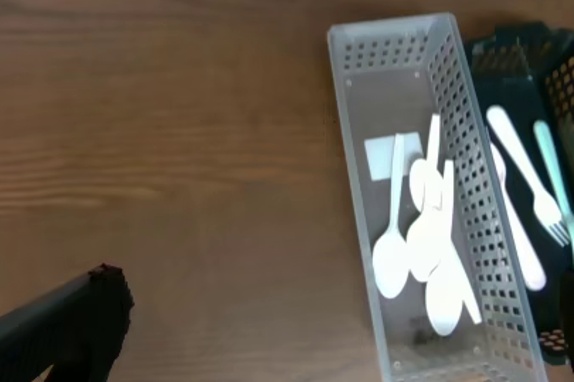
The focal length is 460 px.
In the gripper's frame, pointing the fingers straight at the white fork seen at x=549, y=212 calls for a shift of 216 mm right and 213 mm down.
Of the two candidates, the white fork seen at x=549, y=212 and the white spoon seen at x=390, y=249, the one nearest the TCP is the white spoon.
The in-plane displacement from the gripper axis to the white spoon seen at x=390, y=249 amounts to 51 mm right and 239 mm down.
